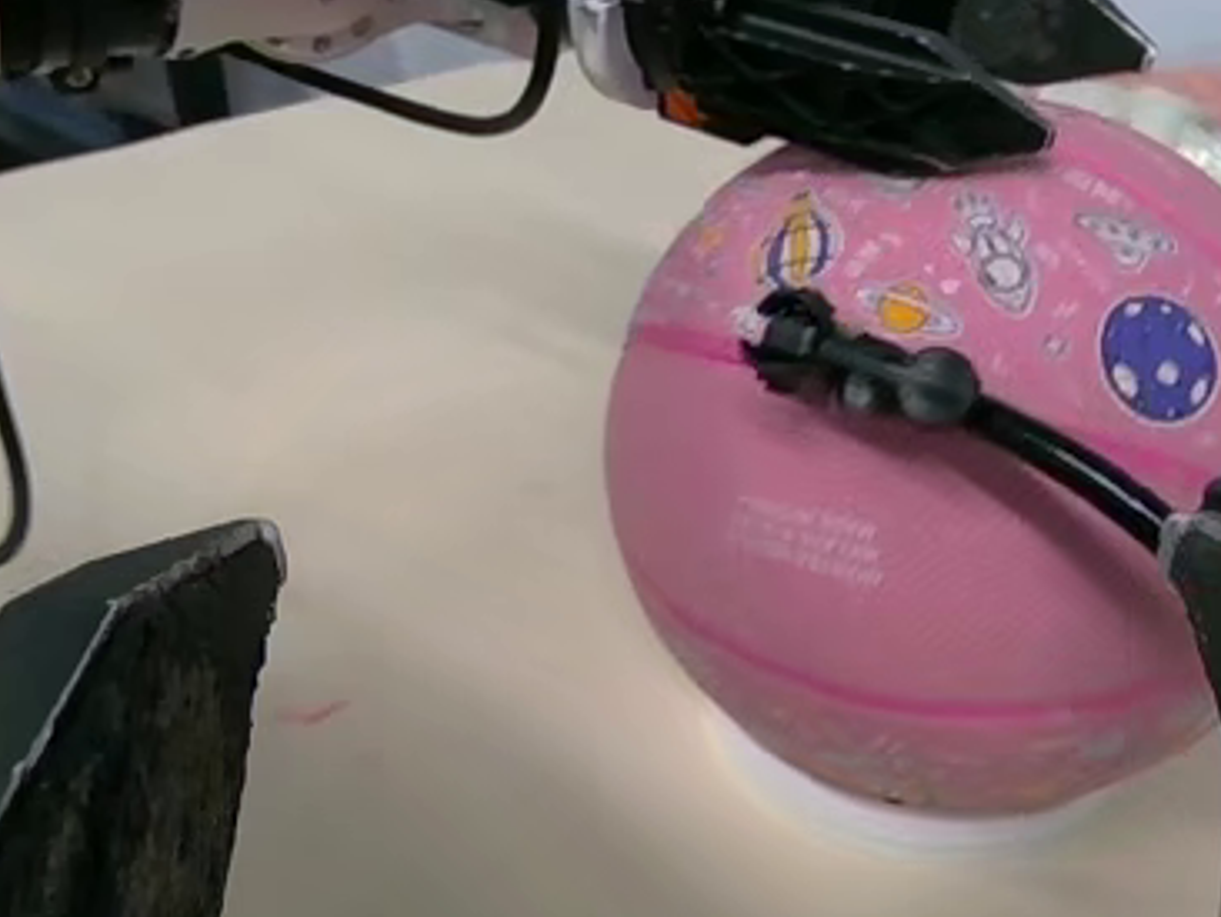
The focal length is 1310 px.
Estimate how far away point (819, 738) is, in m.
0.300
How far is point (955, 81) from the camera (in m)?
0.258
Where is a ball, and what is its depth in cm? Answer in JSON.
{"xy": [905, 611], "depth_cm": 26.6}
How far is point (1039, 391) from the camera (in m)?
0.251
